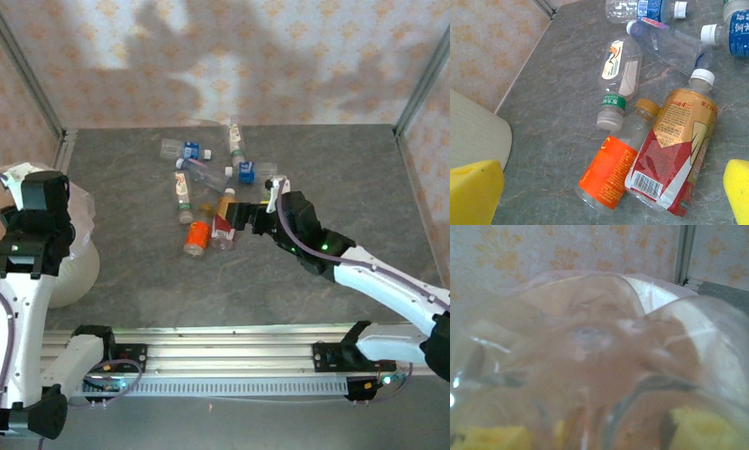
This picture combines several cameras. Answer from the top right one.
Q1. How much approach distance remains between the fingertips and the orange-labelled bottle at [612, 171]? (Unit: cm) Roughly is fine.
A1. 13 cm

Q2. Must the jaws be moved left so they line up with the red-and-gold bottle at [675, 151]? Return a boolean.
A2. false

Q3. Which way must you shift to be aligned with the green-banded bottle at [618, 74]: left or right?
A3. right

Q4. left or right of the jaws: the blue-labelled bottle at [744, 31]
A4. right

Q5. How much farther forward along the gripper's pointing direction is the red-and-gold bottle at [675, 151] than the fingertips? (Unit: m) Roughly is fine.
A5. 0.12 m

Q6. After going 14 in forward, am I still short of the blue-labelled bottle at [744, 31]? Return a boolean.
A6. false

